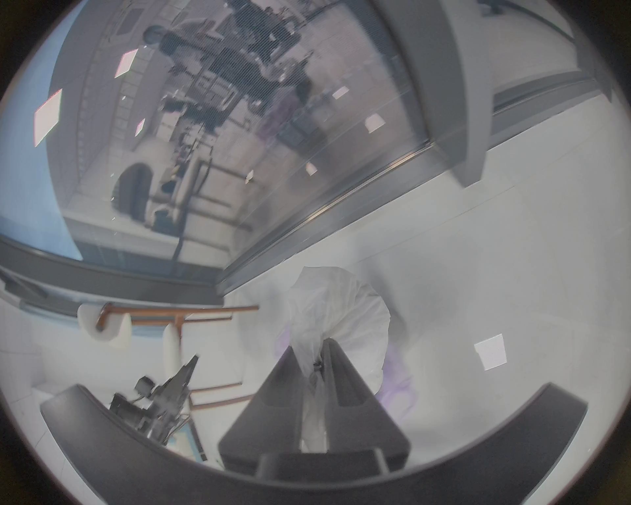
**What is the distance between point x=379, y=187 and point x=351, y=190, measured point to point (cm)? Tell me briefly.**
I get 9.9 cm.

**What is the distance between point x=414, y=330 and point x=378, y=182, measured point to point (cm)? Tell me briefly.**
I get 44.9 cm.

**What is the distance between point x=401, y=241 and point x=395, y=211, measured point to point (cm)? Tell me briefly.**
I get 10.0 cm.

**Which has more distance from the camera: point x=401, y=241 or point x=351, y=190? Tell me briefly.**
Point x=351, y=190 is farther.

**Which is nearer to the camera, would you say: point x=378, y=182 or point x=246, y=294? Tell me briefly.**
Point x=378, y=182 is nearer.

**Say whether point x=379, y=187 sits closer to the lens than point x=414, y=330 does. Return a boolean.**
False

**Work out how far point x=395, y=211 is from the camera's viewpoint. I need it in cm. Tell me briefly.**
Roughly 49.4 cm.

